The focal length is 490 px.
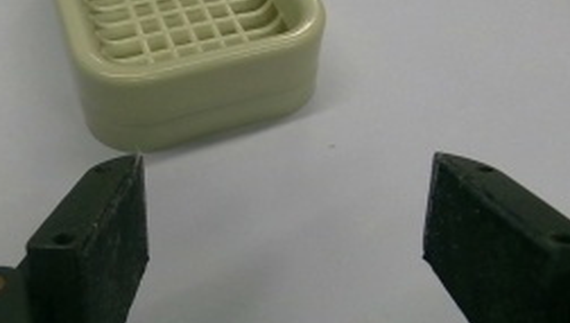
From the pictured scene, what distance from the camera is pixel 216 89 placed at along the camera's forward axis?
15.4 centimetres

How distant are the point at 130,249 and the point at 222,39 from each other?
0.104 meters

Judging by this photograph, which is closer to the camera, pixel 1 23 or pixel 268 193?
pixel 268 193

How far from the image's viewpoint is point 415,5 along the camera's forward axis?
0.734ft

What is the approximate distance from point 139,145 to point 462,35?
0.144 meters

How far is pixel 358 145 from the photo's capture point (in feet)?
0.572

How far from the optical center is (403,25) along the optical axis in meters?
0.215

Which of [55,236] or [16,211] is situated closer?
[55,236]

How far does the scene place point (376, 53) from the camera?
0.203 metres

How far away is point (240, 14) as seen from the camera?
181mm

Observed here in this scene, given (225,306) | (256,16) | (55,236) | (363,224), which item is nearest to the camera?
(55,236)

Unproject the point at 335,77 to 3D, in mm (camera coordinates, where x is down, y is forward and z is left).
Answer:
(-32, 192, -19)

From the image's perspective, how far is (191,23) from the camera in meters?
0.175

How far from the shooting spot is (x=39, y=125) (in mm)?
162

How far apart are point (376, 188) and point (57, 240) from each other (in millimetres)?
116

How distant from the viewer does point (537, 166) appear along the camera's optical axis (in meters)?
0.179

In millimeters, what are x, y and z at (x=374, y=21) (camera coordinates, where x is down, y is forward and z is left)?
(-60, 215, -38)

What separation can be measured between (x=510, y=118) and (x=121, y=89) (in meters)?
0.141

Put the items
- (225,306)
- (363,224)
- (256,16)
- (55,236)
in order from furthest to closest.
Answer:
(256,16)
(363,224)
(225,306)
(55,236)

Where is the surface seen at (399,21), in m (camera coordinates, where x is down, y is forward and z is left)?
(-0.060, 0.216, -0.048)

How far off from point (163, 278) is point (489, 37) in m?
0.168

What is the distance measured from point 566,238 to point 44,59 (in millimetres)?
177

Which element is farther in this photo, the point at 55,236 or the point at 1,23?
the point at 1,23
